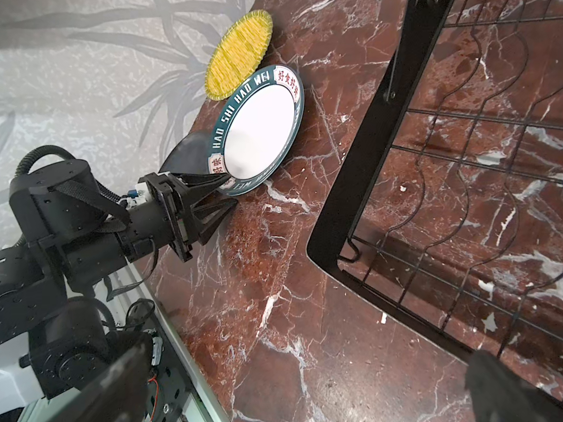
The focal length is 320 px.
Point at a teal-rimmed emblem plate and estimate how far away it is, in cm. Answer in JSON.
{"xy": [278, 75], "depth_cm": 49.3}
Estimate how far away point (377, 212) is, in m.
0.33
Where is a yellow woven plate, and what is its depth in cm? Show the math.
Position in the image: (237, 57)
Opposite edges: (211, 98), (265, 11)
Span in pixels = √((265 - 211)² + (98 - 11)²) = 102 px
Physical span ≈ 17.8 cm
Distance from the camera = focal length × physical span / span in pixels = 320 × 17.8 / 102 = 55.8 cm
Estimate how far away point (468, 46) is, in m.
0.33
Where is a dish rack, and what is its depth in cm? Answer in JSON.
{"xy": [544, 215], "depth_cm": 23.8}
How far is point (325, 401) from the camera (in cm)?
29.2
